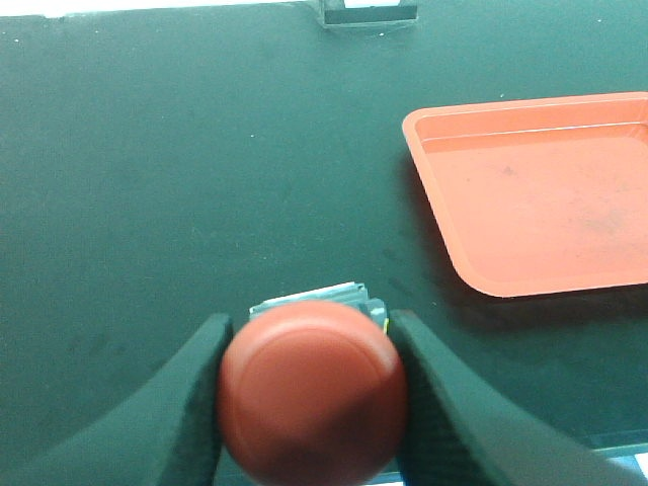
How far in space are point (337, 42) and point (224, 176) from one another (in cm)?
32.6

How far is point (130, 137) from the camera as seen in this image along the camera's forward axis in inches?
23.87

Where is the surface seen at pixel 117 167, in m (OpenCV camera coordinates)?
(-0.221, -0.061, 0.570)

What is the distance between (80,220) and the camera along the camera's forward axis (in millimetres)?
515

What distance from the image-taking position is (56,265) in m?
0.48

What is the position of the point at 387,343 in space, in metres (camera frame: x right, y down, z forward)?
(0.015, 0.025, 0.102)

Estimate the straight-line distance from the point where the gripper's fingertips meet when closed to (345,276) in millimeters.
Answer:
346

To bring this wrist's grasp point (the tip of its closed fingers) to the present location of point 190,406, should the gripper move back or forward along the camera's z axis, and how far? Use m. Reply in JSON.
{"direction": "back", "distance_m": 0.037}

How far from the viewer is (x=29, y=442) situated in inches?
14.52

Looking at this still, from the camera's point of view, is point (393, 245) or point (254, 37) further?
point (254, 37)

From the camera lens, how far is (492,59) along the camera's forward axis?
2.348 ft

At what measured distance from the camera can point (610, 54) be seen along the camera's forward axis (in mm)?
720

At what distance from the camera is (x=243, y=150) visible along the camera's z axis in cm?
58.7

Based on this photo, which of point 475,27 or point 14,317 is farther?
point 475,27

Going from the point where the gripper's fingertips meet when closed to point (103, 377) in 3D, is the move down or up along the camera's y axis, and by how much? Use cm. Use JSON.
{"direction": "down", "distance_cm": 9.4}

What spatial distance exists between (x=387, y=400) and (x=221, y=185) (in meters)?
0.48

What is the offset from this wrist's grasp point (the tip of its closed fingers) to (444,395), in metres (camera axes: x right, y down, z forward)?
(0.021, -0.002, -0.038)

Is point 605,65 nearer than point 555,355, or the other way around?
point 555,355

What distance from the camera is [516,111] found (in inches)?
23.02

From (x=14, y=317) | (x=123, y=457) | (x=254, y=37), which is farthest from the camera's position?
(x=254, y=37)

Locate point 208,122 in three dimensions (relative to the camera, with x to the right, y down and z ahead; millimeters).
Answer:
(-131, -124, 626)

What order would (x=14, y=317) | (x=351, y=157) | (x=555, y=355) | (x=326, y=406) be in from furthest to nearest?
(x=351, y=157), (x=14, y=317), (x=555, y=355), (x=326, y=406)

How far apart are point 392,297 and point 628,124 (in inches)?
15.50

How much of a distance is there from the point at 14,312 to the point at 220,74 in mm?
406

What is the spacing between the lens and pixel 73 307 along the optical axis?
44.5cm

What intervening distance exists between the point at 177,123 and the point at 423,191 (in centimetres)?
31.4

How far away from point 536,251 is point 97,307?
15.94 inches
